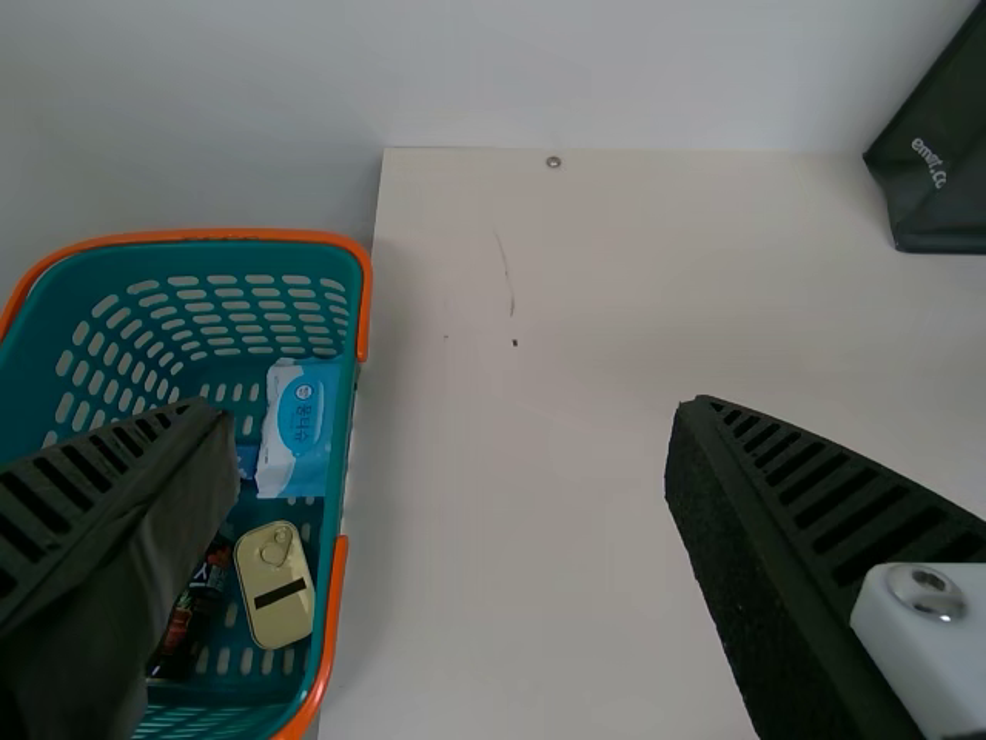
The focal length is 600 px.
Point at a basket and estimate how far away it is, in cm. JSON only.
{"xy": [125, 324], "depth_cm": 53.6}
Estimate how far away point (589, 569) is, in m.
0.423
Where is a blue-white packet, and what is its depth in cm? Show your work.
Pixel: (302, 389)
Endpoints: (290, 497), (305, 361)
Apparent size = √((305 − 290)² + (497 − 361)²) = 137 px
Real size ≈ 13.3 cm
Depth = focal length × real size ÷ apparent size = 600 × 13.3 ÷ 137 = 58.2 cm
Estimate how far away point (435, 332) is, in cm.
50.9
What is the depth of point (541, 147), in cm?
60.3
